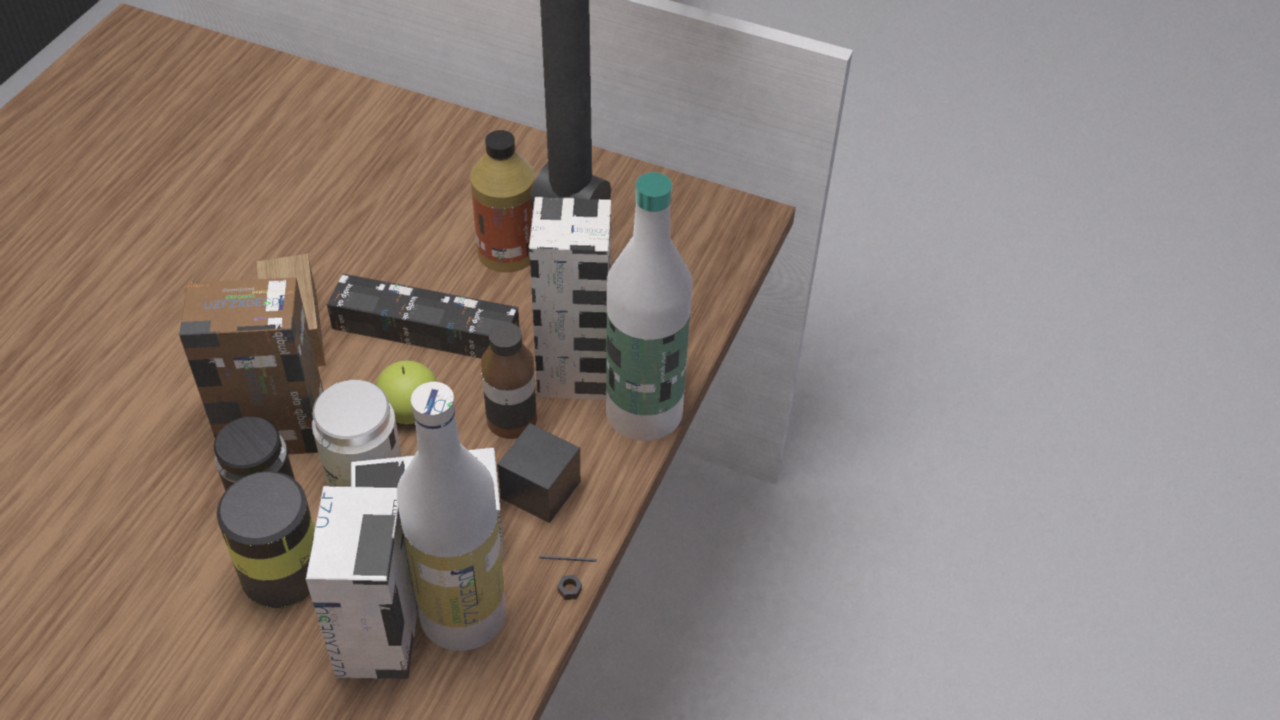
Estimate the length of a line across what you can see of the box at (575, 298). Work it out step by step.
Real size: about 6.8 cm
Opposite edges: (532, 297), (606, 299)
Size in the image = sqrt((606 - 532)^2 + (299 - 297)^2) = 74 px
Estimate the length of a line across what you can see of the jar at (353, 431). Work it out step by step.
Real size: about 7.1 cm
Opposite edges: (316, 441), (395, 422)
Size in the image = sqrt((395 - 316)^2 + (441 - 422)^2) = 81 px
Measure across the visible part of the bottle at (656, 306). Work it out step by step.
Real size: about 7.3 cm
Opposite edges: (607, 305), (690, 307)
Size in the image = sqrt((690 - 607)^2 + (307 - 305)^2) = 83 px
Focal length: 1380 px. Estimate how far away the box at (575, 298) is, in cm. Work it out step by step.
Distance = focal length * real size / size in the image = 1380 * 6.8 / 74 = 126.8 cm
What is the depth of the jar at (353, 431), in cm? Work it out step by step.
Distance = focal length * real size / size in the image = 1380 * 7.1 / 81 = 121.0 cm
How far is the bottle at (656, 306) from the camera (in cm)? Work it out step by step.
Distance = focal length * real size / size in the image = 1380 * 7.3 / 83 = 121.4 cm
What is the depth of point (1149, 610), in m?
2.006
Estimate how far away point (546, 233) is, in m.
1.230
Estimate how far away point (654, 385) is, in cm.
128.3
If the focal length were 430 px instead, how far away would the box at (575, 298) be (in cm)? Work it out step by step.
Distance = focal length * real size / size in the image = 430 * 6.8 / 74 = 39.5 cm
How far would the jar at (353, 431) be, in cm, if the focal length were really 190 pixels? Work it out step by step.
Distance = focal length * real size / size in the image = 190 * 7.1 / 81 = 16.7 cm
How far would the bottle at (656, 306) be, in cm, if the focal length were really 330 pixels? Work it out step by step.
Distance = focal length * real size / size in the image = 330 * 7.3 / 83 = 29.0 cm
